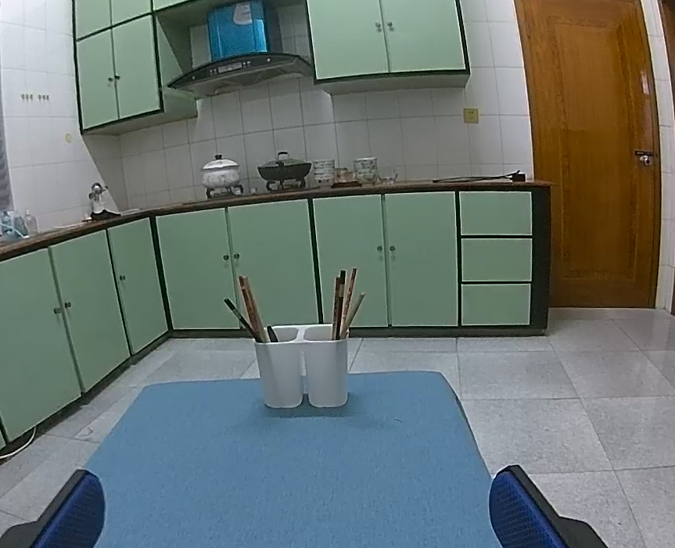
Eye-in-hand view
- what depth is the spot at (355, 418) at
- It's about 0.737 meters away.
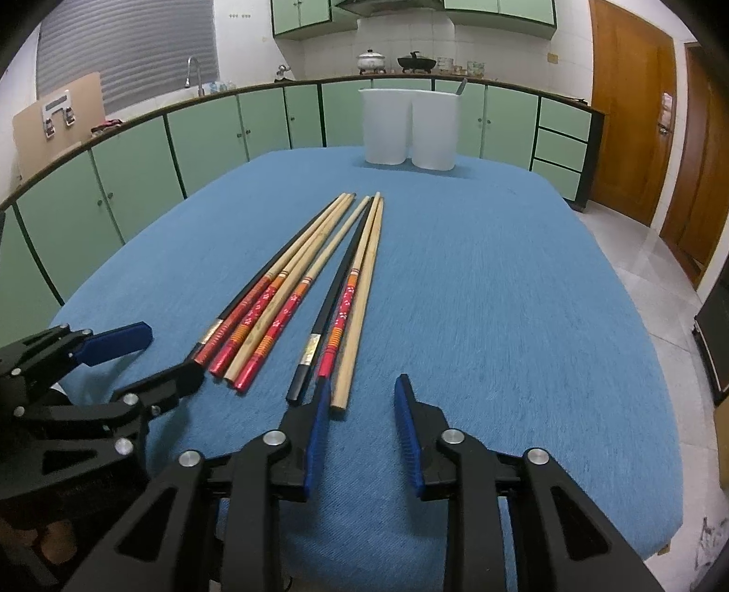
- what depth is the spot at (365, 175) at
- It's about 0.369 meters away.
